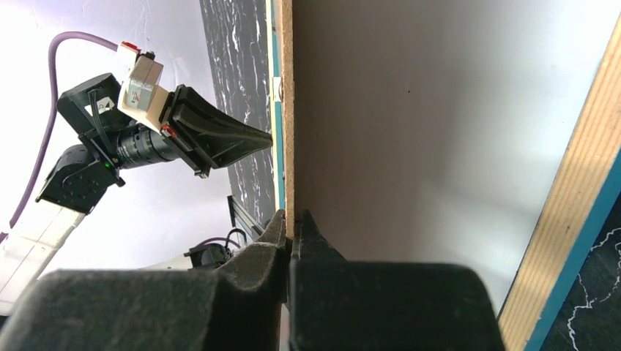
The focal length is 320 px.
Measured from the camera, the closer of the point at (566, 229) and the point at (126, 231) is the point at (566, 229).
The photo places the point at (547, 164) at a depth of 14.8 centimetres.
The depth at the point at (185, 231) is 85.3 centimetres.
